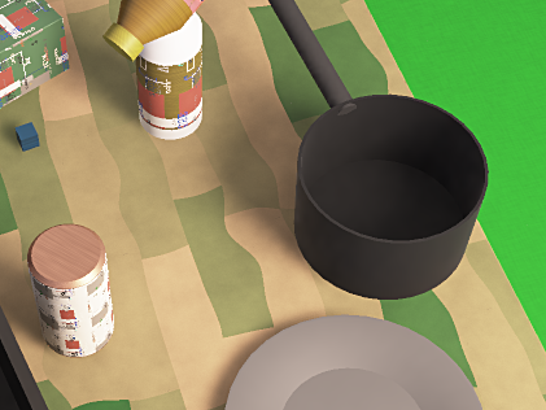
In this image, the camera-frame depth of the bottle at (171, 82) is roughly 47 inches.
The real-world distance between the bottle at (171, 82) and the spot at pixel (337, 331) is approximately 11 inches.
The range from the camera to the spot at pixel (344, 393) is 43 inches.
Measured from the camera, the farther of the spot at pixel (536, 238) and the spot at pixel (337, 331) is the spot at pixel (536, 238).
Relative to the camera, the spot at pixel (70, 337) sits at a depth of 42 inches.
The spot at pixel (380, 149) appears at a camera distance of 49 inches.
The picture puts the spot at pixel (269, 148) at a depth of 49 inches.
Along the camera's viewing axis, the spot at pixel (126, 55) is 37 inches out.
